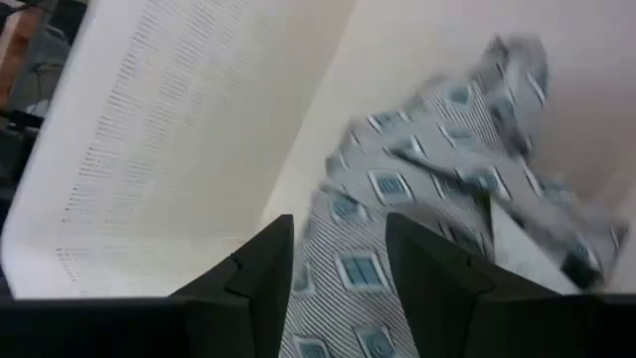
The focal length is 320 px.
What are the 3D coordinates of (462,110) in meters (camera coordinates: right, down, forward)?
(0.078, -0.035, 0.170)

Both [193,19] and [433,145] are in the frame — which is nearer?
[433,145]

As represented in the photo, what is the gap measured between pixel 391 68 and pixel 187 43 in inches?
7.42

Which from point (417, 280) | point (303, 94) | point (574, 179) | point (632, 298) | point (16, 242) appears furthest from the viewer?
point (303, 94)

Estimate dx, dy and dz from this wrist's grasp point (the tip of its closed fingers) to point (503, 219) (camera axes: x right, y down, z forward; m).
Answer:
(0.068, -0.001, 0.026)

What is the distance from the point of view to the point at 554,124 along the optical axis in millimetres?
240

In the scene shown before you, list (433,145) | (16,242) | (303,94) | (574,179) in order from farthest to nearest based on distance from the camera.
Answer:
(303,94) > (574,179) > (16,242) > (433,145)

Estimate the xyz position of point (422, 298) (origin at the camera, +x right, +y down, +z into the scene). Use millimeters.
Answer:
(26, 30, 79)

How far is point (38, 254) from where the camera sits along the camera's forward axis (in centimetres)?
20.4

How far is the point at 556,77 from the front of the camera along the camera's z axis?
0.244 metres

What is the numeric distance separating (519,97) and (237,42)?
19.6cm

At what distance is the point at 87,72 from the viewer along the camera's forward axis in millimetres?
190

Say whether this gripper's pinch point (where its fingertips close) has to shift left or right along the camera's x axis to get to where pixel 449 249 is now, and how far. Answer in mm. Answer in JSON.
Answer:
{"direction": "right", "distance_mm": 22}

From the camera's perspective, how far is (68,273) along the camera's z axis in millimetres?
207

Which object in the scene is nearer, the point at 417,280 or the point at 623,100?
the point at 417,280

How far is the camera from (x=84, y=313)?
0.035 metres

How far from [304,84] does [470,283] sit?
281mm

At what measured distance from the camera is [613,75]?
0.740ft

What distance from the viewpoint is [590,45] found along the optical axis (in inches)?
9.26

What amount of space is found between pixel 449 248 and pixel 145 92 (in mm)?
213

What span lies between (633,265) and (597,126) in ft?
0.309

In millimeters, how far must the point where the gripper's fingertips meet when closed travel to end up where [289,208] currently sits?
243

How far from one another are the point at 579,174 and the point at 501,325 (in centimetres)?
23.7

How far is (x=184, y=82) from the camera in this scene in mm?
231

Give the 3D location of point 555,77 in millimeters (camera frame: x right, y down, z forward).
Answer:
(182, -76, 244)

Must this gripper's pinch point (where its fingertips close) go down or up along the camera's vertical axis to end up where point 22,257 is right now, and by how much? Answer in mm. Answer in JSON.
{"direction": "down", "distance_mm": 31}

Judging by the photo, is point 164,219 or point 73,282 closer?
point 73,282
